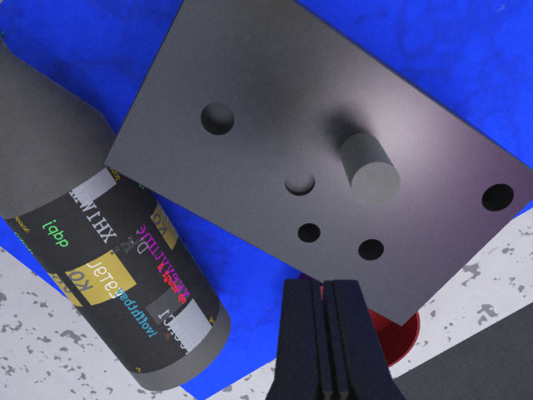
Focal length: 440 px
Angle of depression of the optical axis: 63°
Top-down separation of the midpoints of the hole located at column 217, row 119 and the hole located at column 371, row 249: 8 cm
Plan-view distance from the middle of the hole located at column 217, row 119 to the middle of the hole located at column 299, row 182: 4 cm
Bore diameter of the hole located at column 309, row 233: 1 cm
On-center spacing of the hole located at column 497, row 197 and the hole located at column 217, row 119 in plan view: 11 cm
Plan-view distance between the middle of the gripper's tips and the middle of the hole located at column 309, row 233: 2 cm
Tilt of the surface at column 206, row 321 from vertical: 24°
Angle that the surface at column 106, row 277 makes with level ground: 14°
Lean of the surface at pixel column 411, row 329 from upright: 2°
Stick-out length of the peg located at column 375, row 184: 3 cm
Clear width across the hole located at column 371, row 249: 1 cm
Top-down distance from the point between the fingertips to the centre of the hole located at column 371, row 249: 4 cm
